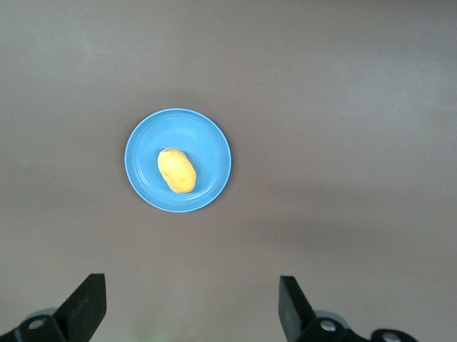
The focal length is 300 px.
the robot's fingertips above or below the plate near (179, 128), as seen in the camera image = Below.
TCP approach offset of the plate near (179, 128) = 0.41 m.
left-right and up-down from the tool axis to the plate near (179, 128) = Left by 0.05 m and up by 0.10 m.
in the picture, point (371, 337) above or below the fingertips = Below.
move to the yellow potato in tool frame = Left by 0.05 m, up by 0.03 m and forward by 0.36 m.
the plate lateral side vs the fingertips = Left.
